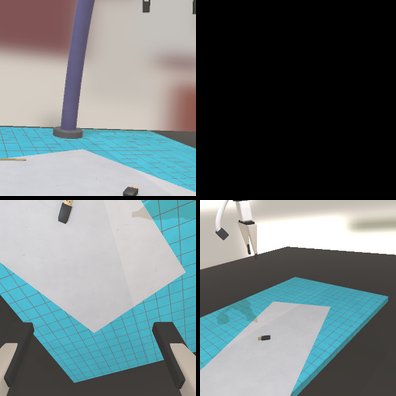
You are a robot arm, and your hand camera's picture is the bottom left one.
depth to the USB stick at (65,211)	307 mm
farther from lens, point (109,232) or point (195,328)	Point (195,328)
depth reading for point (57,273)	385 mm
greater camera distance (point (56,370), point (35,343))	Point (56,370)
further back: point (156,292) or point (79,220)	Point (156,292)
